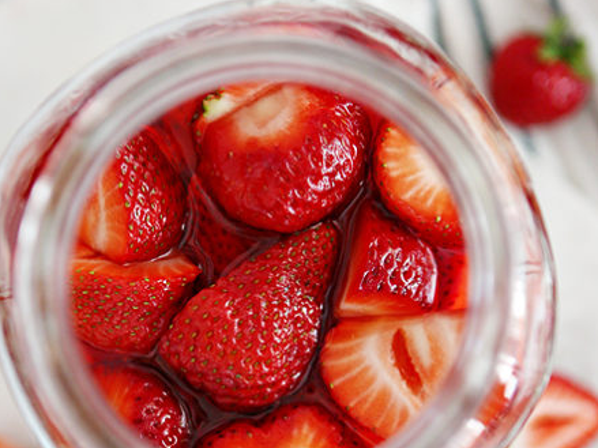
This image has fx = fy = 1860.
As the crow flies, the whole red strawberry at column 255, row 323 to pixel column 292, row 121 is 0.04m.
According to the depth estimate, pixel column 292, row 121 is 0.36m from the camera.
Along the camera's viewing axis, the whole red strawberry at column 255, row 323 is 0.35m out.
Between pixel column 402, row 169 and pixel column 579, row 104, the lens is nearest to pixel column 402, row 169.
